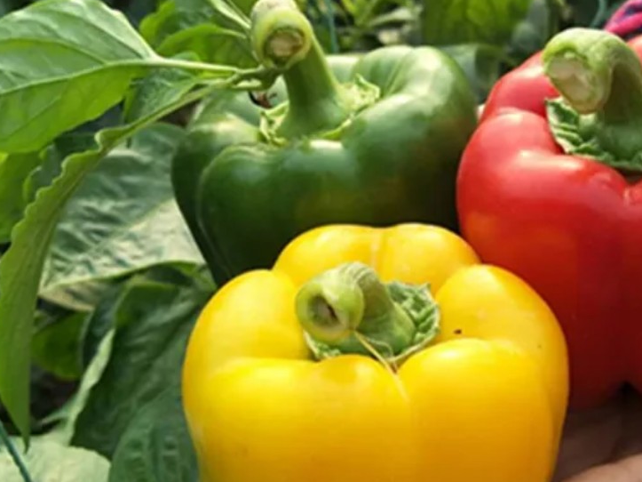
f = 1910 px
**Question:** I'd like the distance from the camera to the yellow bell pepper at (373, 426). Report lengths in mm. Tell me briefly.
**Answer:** The yellow bell pepper at (373, 426) lies at roughly 428 mm from the camera.

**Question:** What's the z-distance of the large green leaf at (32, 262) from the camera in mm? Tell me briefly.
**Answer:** The camera is separated from the large green leaf at (32, 262) by 456 mm.

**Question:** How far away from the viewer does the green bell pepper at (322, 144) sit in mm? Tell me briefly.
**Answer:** In this image, the depth of the green bell pepper at (322, 144) is roughly 496 mm.

